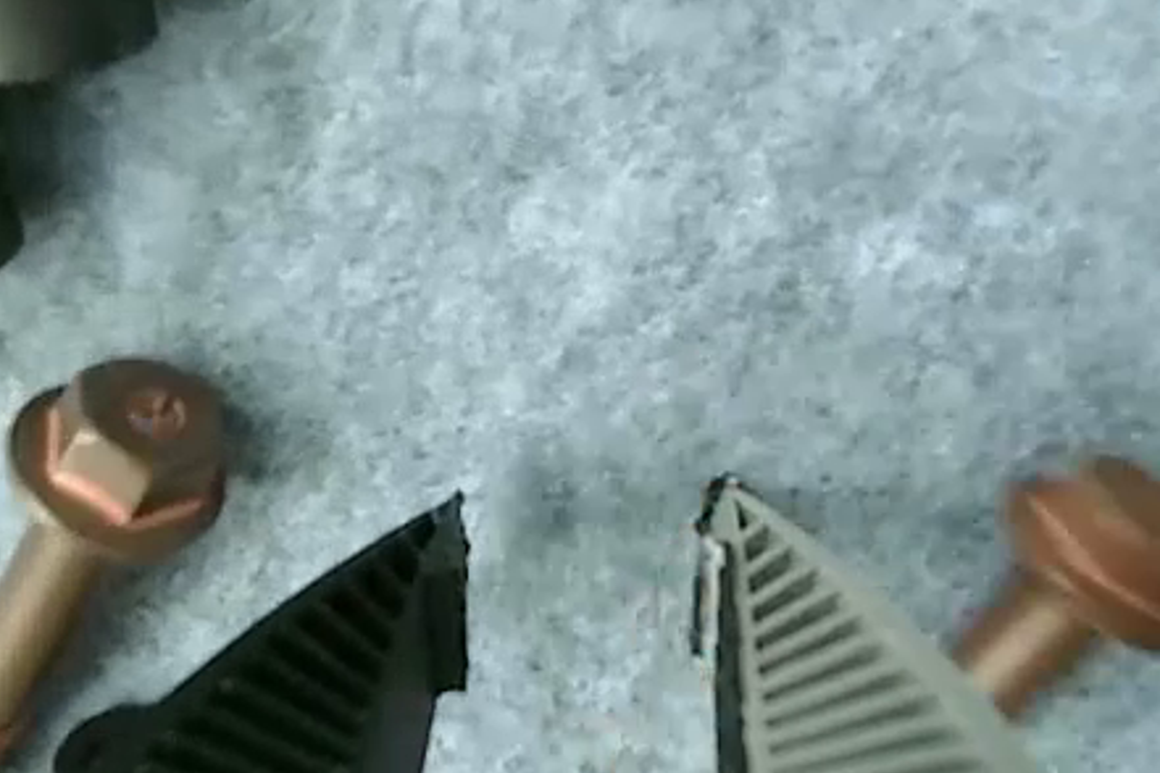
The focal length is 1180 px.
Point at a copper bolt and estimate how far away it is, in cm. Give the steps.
Location: (1113, 550)
Endpoints: (1033, 480), (1098, 636)
Span in pixels = sqrt((1098 - 1033)**2 + (636 - 480)**2) = 169 px
Physical span ~ 1.6 cm
Distance = focal length * physical span / span in pixels = 1180 * 1.6 / 169 = 11.2 cm
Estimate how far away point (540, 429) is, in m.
0.12
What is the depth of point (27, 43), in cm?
8.6
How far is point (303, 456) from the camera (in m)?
0.12
